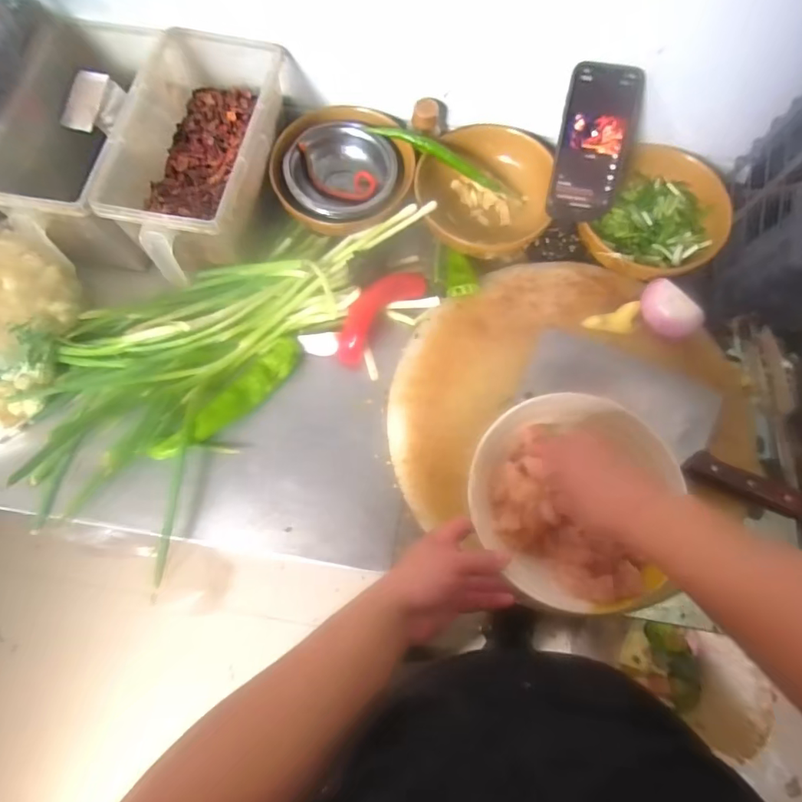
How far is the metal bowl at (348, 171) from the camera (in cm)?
67.9
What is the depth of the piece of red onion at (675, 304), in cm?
61.0
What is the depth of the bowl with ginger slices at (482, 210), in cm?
67.1
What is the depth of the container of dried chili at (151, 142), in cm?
61.9
